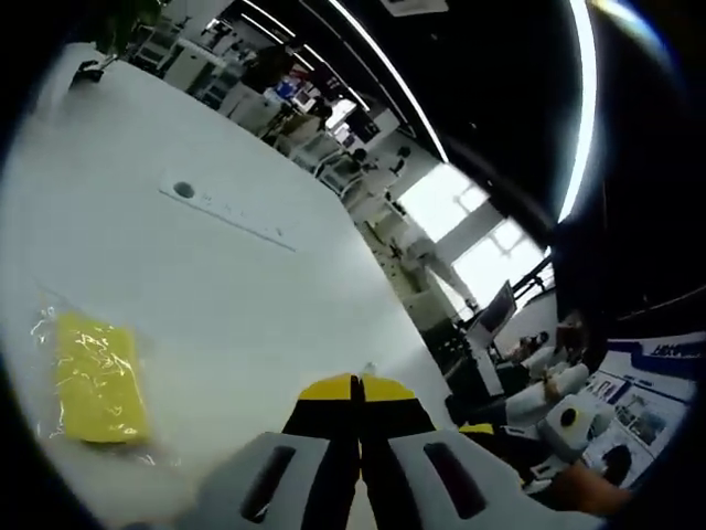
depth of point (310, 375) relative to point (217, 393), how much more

by 0.4 feet

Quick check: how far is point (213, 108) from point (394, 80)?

Around 12.6 feet.

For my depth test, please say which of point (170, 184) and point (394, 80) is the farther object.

The more distant is point (394, 80).

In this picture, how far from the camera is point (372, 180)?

Close to 10.9 feet.

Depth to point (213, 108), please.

6.2 feet or so.

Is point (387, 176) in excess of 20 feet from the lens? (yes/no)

no

